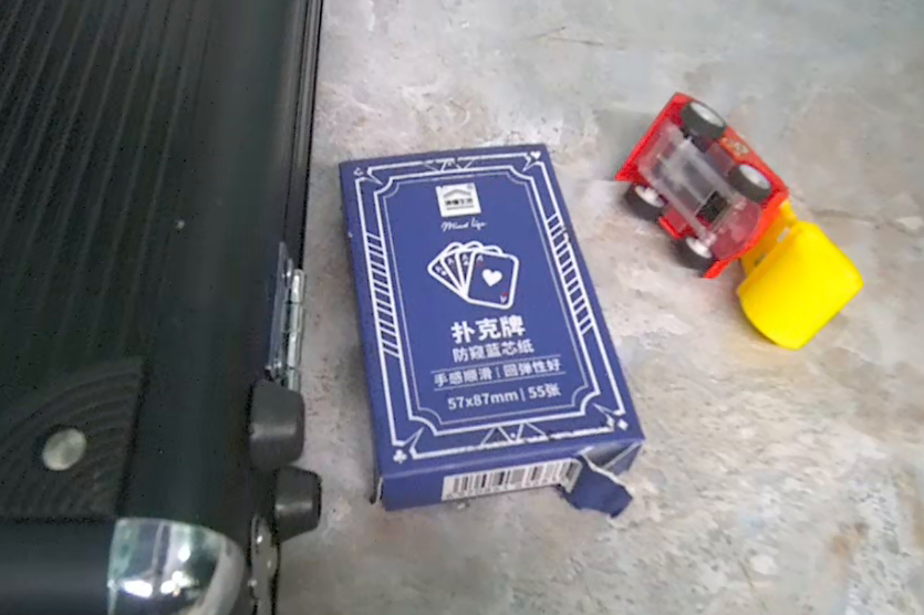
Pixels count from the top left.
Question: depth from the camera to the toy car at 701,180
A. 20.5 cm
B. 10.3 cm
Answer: A. 20.5 cm

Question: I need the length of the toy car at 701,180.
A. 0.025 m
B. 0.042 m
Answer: B. 0.042 m

